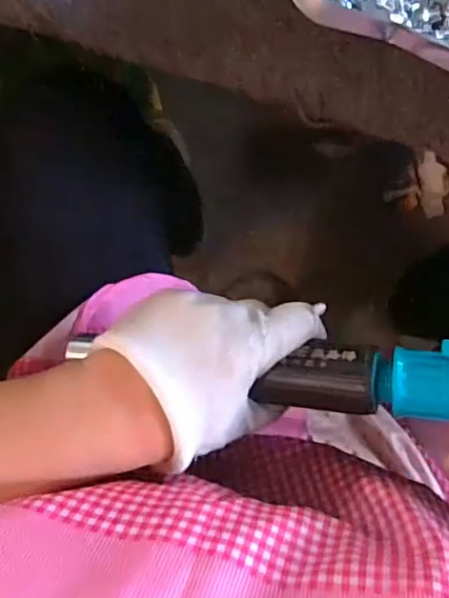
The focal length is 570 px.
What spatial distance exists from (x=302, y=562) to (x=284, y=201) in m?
0.679

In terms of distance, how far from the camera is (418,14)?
26.4 cm

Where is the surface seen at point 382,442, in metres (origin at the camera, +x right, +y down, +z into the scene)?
(0.119, 0.102, 0.424)

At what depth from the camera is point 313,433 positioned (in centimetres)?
41.8

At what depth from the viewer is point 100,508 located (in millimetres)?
243

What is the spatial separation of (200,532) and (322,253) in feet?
2.246

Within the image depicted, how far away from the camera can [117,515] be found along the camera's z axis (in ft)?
0.785

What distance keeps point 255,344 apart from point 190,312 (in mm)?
35

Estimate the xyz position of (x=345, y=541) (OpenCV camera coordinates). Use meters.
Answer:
(0.051, 0.096, 0.240)

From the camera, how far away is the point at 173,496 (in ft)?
0.827

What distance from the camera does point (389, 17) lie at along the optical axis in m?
0.262

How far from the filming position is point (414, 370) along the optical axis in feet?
0.843

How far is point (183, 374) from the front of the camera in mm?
263

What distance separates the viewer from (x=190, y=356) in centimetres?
26.3

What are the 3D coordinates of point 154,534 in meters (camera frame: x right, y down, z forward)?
(-0.024, 0.086, 0.229)
